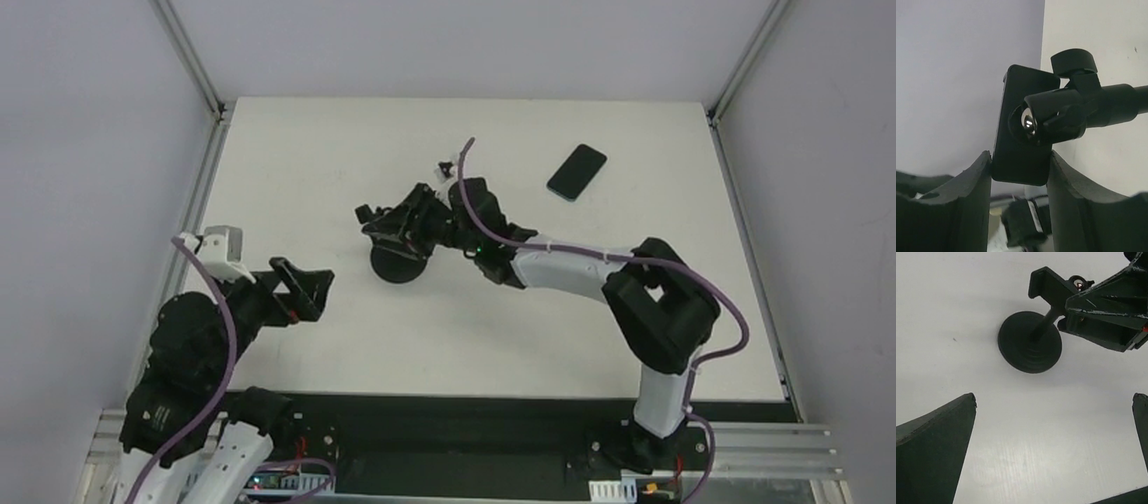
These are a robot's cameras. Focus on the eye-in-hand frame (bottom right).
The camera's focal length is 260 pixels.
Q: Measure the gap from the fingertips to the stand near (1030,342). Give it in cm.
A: About 29 centimeters
